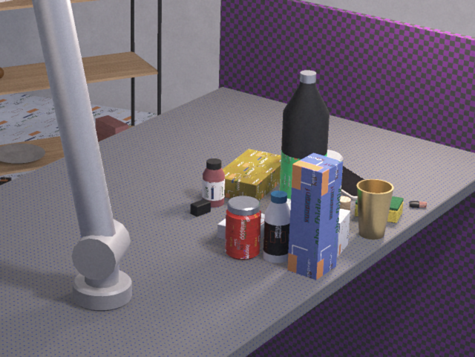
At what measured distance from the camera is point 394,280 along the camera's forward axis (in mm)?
3207

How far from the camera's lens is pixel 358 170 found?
2.86 metres

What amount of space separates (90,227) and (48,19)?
358 millimetres

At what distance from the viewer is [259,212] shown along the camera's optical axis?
2439mm

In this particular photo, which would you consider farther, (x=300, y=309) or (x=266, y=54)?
(x=266, y=54)

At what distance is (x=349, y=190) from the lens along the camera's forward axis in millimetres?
2743

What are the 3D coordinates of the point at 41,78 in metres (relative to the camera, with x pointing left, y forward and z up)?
(0.619, 4.216, 0.316)

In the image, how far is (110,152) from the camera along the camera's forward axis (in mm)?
2917

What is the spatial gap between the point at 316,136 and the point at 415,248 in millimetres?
749

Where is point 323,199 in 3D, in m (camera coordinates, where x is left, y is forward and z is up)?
(-0.150, 2.334, -0.037)

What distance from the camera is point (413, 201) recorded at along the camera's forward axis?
105.99 inches

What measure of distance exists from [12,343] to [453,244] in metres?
1.26

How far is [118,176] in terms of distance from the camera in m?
2.79

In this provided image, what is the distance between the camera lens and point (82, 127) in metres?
2.16

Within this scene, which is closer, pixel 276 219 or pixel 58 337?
pixel 58 337

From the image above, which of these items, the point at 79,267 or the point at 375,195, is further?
the point at 375,195

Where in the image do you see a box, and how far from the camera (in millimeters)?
[252,175], 2714 millimeters

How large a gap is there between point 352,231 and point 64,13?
78.0cm
